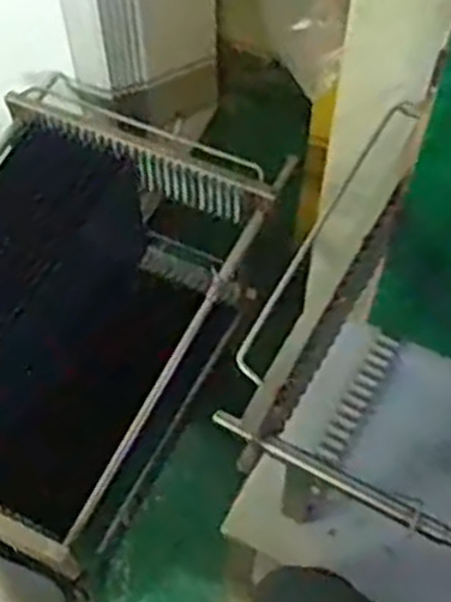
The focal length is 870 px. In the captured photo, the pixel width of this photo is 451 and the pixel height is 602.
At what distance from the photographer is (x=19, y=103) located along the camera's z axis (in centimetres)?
124.7

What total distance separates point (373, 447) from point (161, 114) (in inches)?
36.02

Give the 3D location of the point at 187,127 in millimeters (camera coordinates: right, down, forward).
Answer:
(-74, -329, 1677)

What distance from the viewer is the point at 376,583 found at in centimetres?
87.0

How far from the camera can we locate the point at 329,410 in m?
0.942

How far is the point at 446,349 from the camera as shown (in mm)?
964

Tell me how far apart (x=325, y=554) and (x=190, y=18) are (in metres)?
1.124

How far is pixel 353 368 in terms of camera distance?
3.165 feet

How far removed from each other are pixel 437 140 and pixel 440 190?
5.6 centimetres

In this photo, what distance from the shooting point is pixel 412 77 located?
35.67 inches

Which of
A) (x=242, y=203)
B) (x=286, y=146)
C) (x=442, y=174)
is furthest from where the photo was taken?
(x=286, y=146)

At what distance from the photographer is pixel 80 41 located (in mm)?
1260

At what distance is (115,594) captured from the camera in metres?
1.298

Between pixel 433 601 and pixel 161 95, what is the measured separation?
3.551ft

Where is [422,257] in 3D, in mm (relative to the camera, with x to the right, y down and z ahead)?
(193, -42, 884)

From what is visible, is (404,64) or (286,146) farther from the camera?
(286,146)

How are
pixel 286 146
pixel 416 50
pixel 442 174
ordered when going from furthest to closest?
pixel 286 146 > pixel 416 50 > pixel 442 174

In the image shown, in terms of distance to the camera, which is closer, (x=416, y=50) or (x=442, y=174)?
(x=442, y=174)

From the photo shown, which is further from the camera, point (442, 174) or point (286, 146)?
point (286, 146)

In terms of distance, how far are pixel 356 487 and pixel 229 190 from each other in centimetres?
56.3

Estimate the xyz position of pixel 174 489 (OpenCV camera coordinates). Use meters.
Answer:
(-0.080, 0.298, 1.353)

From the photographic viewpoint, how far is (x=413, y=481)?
0.926m

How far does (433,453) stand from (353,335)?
153 mm
